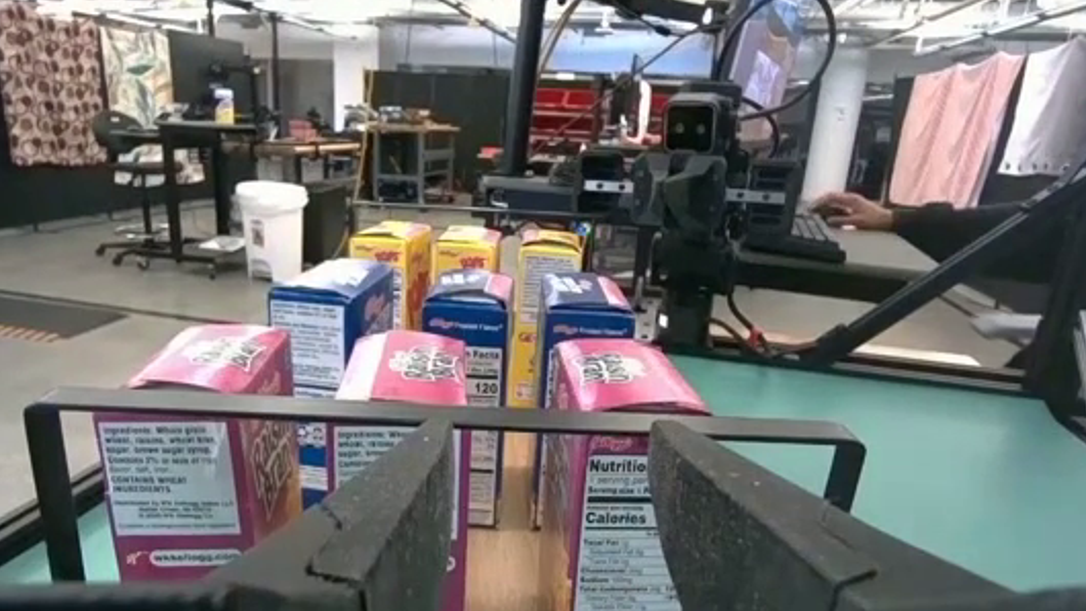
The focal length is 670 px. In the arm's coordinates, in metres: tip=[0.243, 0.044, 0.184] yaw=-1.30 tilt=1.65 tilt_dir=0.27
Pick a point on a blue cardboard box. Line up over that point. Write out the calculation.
Blue cardboard box: at (585, 312)
Where the gripper would land: below the image
Gap right in the image ≈ 0.034 m
Gap up in the image ≈ 0.204 m
Image right, in the arm's axes = (cos(yaw), sin(yaw)) = (cos(-1.30), sin(-1.30)) = (0.267, -0.964)
Image up, in the arm's axes = (-sin(yaw), cos(yaw)) = (0.964, 0.267)
Move = gap right × image right + gap up × image up = 0.034 × (0.267, -0.964) + 0.204 × (0.964, 0.267) = (0.206, 0.022) m
Goal = tip + move = (0.243, 0.044) + (0.206, 0.022) = (0.449, 0.066) m
Length of the move = √(0.206² + 0.022²) = 0.207 m
Lined up to begin with (within 0.02 m)? 0.207 ≥ 0.02, so no
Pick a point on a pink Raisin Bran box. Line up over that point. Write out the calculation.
Pink Raisin Bran box: at (203, 472)
Where the gripper would land: below the image
Gap right in the image ≈ -0.092 m
Gap up in the image ≈ 0.075 m
Image right, in the arm's axes = (cos(yaw), sin(yaw)) = (cos(-1.30), sin(-1.30)) = (0.267, -0.964)
Image up, in the arm's axes = (-sin(yaw), cos(yaw)) = (0.964, 0.267)
Move = gap right × image right + gap up × image up = -0.092 × (0.267, -0.964) + 0.075 × (0.964, 0.267) = (0.048, 0.109) m
Goal = tip + move = (0.243, 0.044) + (0.048, 0.109) = (0.291, 0.153) m
Length of the move = √(0.048² + 0.109²) = 0.119 m
Lined up to begin with (within 0.02 m)? 0.119 ≥ 0.02, so no
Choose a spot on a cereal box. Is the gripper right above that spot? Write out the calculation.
Cereal box: at (394, 242)
Where the gripper would land: below the image
Gap right in the image ≈ -0.079 m
Gap up in the image ≈ 0.365 m
Image right, in the arm's axes = (cos(yaw), sin(yaw)) = (cos(-1.30), sin(-1.30)) = (0.267, -0.964)
Image up, in the arm's axes = (-sin(yaw), cos(yaw)) = (0.964, 0.267)
Move = gap right × image right + gap up × image up = -0.079 × (0.267, -0.964) + 0.365 × (0.964, 0.267) = (0.331, 0.174) m
Goal = tip + move = (0.243, 0.044) + (0.331, 0.174) = (0.574, 0.218) m
Length of the move = √(0.331² + 0.174²) = 0.374 m
Lined up (within 0.02 m)? 0.374 ≥ 0.02, so no
